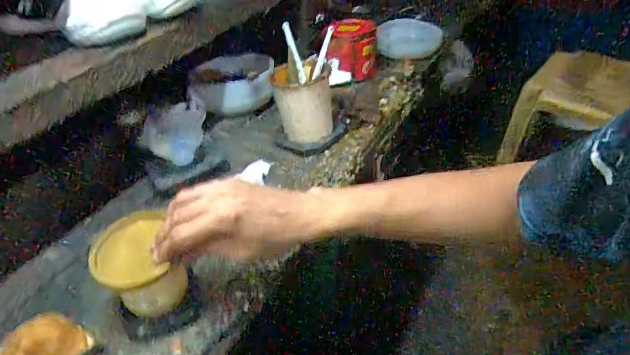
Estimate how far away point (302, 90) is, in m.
0.62
